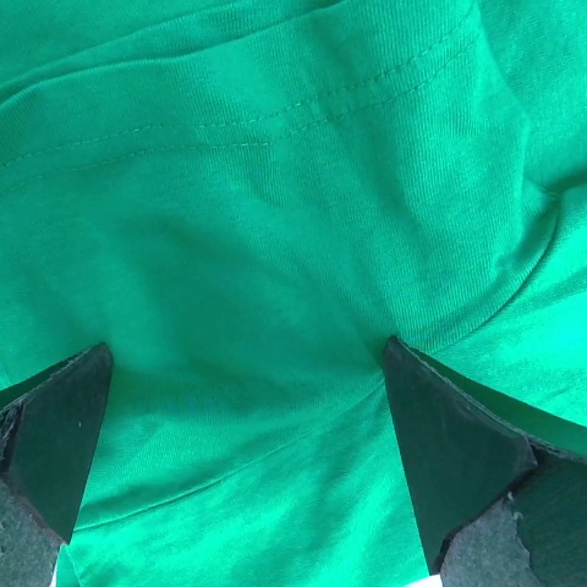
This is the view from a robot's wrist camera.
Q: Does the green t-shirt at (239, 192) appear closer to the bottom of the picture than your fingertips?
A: no
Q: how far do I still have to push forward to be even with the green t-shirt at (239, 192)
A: 2.1 centimetres
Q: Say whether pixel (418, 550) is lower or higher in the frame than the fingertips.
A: lower
